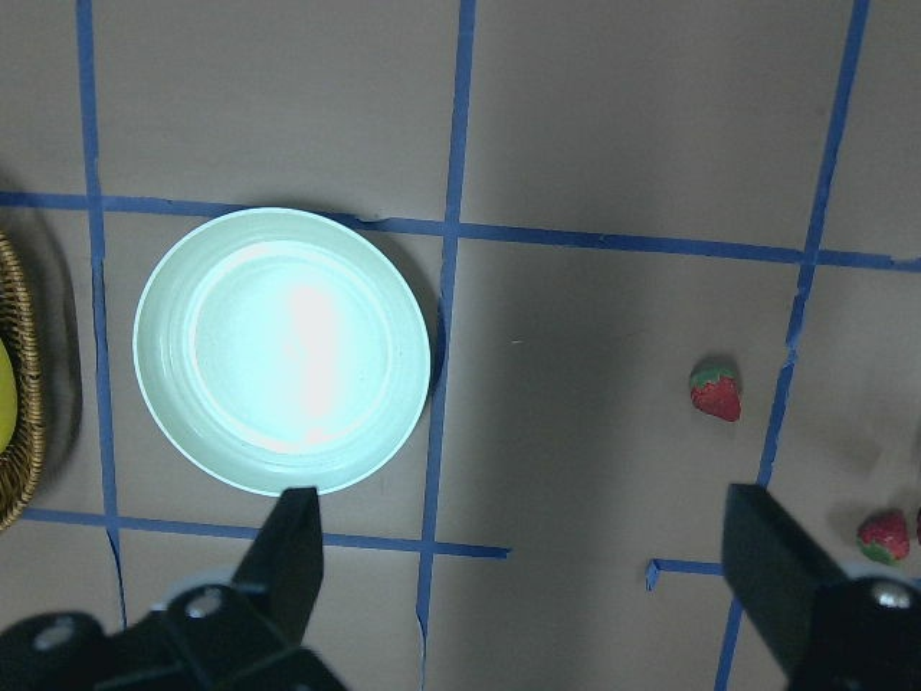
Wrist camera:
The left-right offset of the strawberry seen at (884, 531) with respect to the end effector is 27.5 cm right.
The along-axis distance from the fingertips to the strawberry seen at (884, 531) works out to 29.8 cm.
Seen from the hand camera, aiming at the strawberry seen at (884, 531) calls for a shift down.
